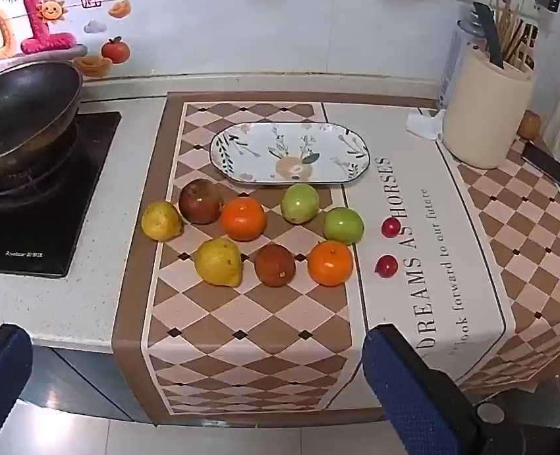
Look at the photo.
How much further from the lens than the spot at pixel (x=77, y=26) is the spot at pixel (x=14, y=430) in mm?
328 mm.
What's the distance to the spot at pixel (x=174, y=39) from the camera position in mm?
724 mm.
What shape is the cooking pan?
The pan is round.
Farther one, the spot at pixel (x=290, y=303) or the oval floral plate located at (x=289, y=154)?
The oval floral plate located at (x=289, y=154).
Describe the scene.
A kitchen counter is partly covered by a brown and cream cloth with a diamond pattern and printed text. Assorted fruits and a decorated plate sit on the cloth. A dark pan rests on a black cooktop to the left, and a cream holder with utensils stands at the right.
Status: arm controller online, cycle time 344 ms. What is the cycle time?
The cycle time is 344 ms.
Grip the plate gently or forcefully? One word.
Gently
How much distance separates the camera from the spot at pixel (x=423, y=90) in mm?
853 mm.
